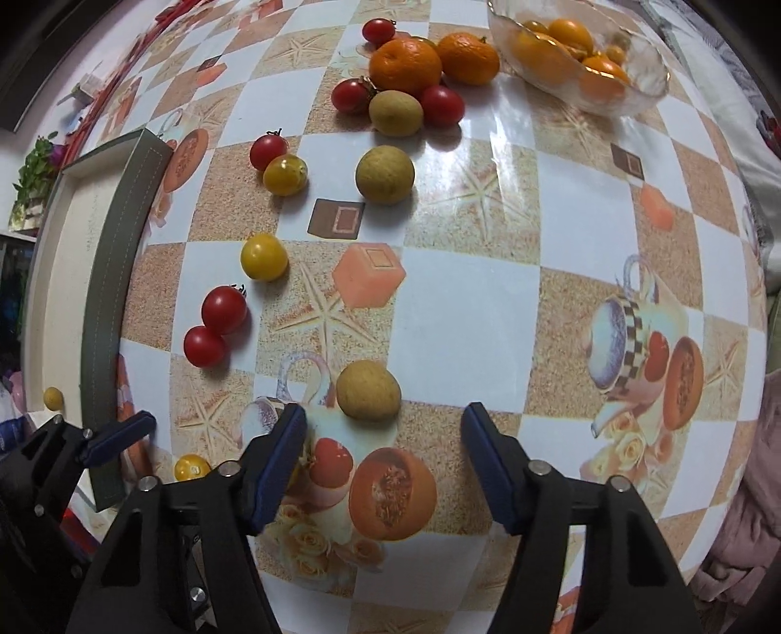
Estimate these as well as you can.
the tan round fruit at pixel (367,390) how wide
0.9 inches
